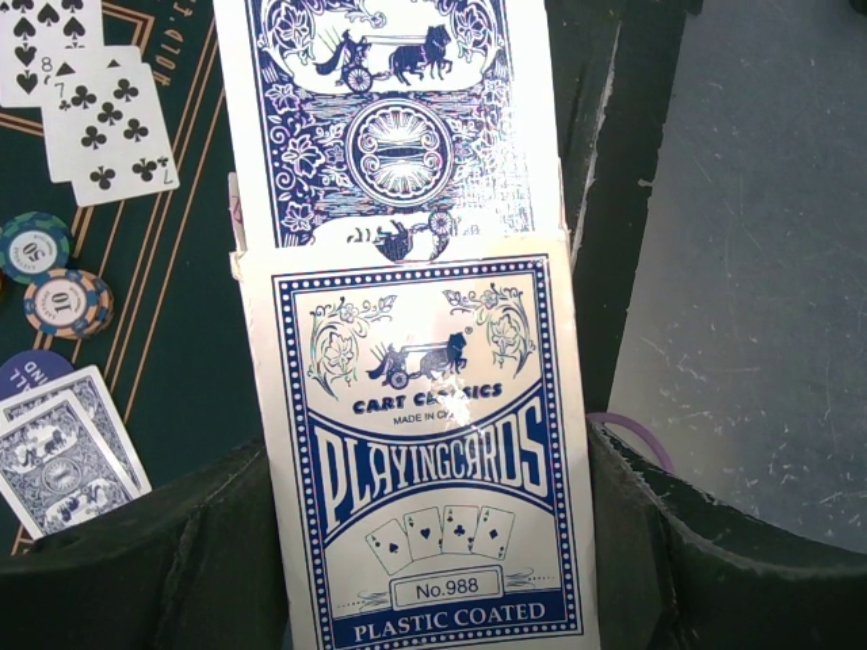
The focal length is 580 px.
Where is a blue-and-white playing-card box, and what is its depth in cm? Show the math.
Position in the image: (416, 355)
Opposite edges: (271, 461), (584, 436)
Size in pixels = sqrt((584 - 271)^2 + (461 - 436)^2) = 314 px
Physical size: about 6.2 cm
Depth = focal length * physical size / size in pixels = 580 * 6.2 / 314 = 11.5 cm
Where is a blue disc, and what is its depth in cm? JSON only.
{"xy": [33, 369], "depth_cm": 35.4}
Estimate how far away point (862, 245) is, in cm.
45.4
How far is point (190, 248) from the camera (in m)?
0.378
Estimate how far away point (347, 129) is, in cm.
11.4
